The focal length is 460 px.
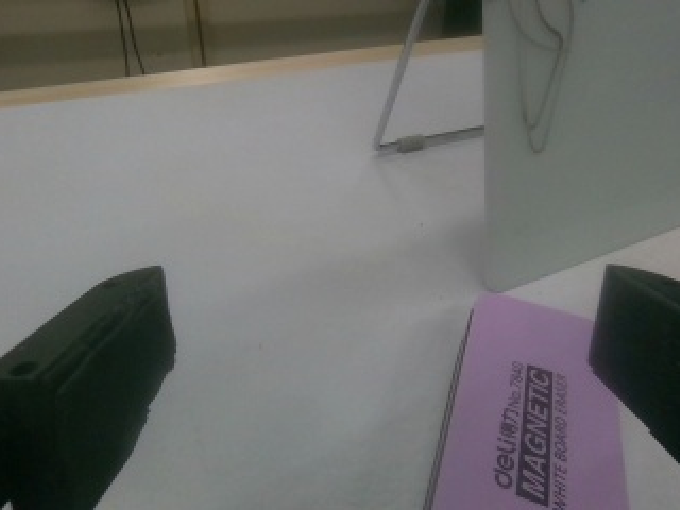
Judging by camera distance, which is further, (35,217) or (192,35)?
(192,35)

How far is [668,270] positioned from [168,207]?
27.4 centimetres

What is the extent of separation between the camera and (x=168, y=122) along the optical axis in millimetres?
342

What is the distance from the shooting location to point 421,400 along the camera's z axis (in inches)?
6.94

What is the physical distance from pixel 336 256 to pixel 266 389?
8.5cm

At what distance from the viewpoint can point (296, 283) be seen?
0.725ft

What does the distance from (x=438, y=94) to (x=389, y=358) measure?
11.73 inches

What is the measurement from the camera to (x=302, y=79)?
417 mm

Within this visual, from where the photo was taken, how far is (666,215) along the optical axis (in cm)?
26.4

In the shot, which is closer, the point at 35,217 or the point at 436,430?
the point at 436,430

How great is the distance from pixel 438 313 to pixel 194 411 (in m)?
0.112

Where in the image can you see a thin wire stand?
(394,90)

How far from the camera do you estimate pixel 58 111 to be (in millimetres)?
346

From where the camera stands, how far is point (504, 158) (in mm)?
201

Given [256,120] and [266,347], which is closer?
[266,347]

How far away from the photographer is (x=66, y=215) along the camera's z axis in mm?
252

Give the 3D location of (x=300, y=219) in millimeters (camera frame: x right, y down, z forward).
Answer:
(-22, -20, 261)

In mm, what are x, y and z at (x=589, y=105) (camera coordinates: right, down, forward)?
(115, -69, 213)
